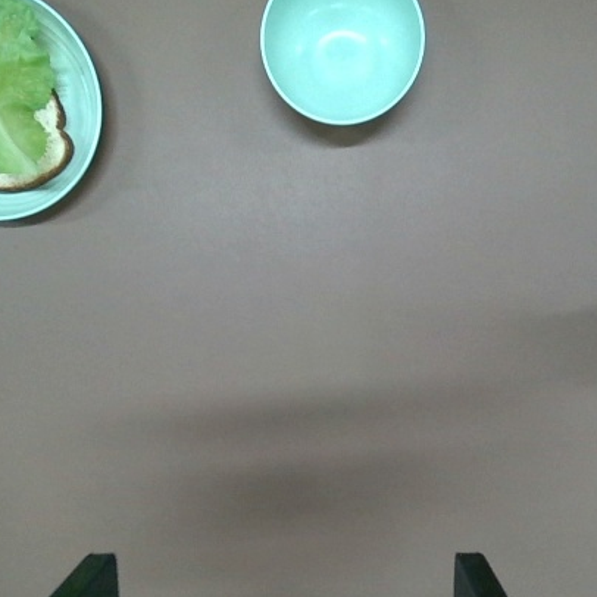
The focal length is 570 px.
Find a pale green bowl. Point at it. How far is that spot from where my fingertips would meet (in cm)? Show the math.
Where the fingertips would meet: pixel (287, 565), depth ≈ 16.4 cm
Pale green bowl: pixel (343, 50), depth ≈ 50.8 cm
Forward = object depth − fingertip depth = 50.8 − 16.4 = 34.4 cm
Right of the fingertips ≈ 2.8 cm
Down from the fingertips ≈ -33.1 cm
Straight-line distance = √(forward² + right² + down²) = √(34.4² + 2.8² + (-33.1)²) = 47.8 cm
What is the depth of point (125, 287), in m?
0.541
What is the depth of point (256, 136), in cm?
52.3
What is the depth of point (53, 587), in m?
0.584
